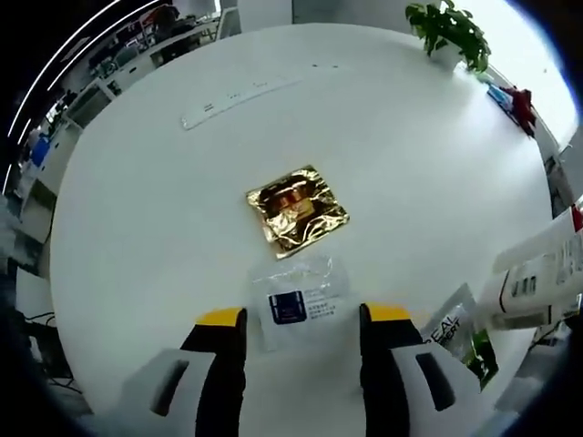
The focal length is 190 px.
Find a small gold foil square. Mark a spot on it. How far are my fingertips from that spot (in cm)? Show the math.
Where the fingertips would meet: pixel (292, 292), depth ≈ 12.4 cm
Small gold foil square: pixel (298, 208), depth ≈ 15.1 cm
Forward = object depth - fingertip depth = 15.1 - 12.4 = 2.7 cm
Right of the fingertips ≈ 0.4 cm
Down from the fingertips ≈ -5.8 cm
Straight-line distance = √(forward² + right² + down²) = √(2.7² + 0.4² + (-5.8)²) = 6.4 cm
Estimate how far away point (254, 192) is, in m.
0.158
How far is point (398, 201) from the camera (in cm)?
15.2
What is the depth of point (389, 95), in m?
0.225
